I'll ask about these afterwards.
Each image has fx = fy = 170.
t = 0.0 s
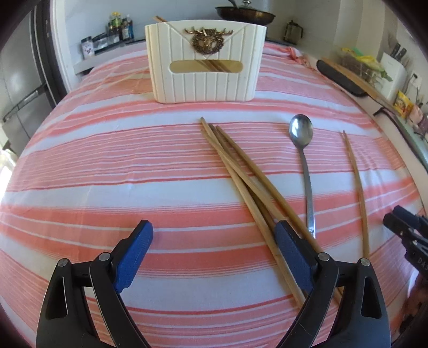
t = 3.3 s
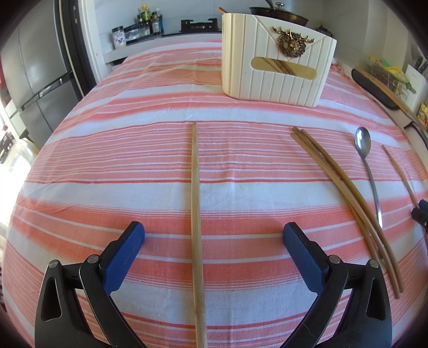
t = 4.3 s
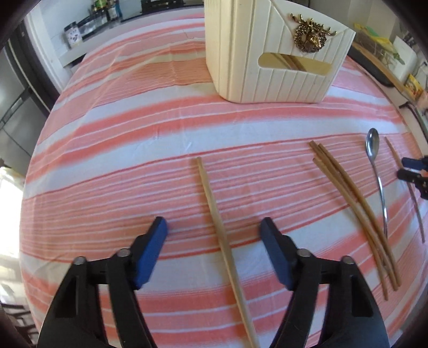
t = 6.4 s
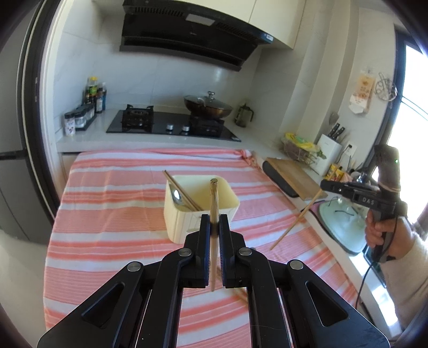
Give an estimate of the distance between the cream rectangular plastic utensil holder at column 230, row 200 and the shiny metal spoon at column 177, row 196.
13.1 cm.

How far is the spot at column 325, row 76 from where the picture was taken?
75.7 cm.

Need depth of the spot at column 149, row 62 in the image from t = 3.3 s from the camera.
36.2 cm.

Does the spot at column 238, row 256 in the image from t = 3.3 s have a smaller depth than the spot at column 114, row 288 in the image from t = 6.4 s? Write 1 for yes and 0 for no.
0

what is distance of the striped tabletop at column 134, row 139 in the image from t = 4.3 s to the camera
14.7 cm.

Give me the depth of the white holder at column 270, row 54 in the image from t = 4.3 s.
11.3 cm.

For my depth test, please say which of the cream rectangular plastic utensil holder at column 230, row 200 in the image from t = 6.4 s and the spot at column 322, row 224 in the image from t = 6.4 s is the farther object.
The spot at column 322, row 224 in the image from t = 6.4 s.

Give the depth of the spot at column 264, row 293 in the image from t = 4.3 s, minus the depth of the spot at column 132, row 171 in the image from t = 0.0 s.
-5.1 cm.

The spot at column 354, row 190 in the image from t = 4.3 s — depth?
12.2 cm.

